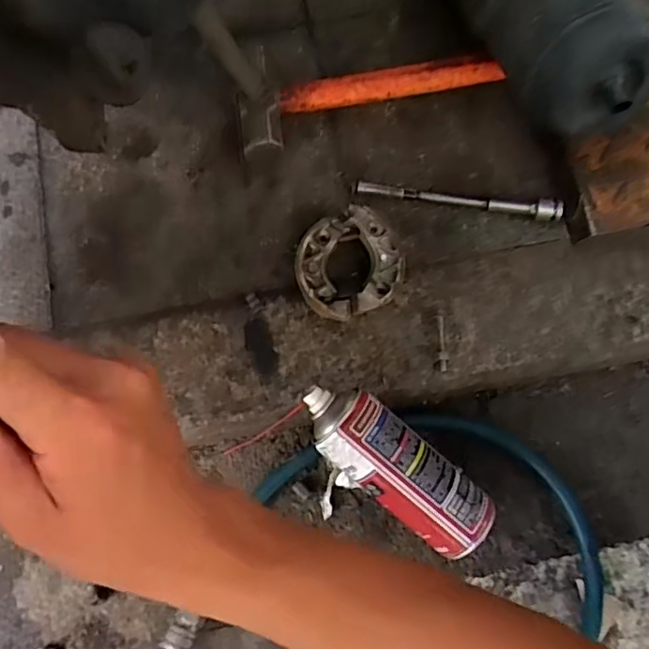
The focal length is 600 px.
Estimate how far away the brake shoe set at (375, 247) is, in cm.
56.5
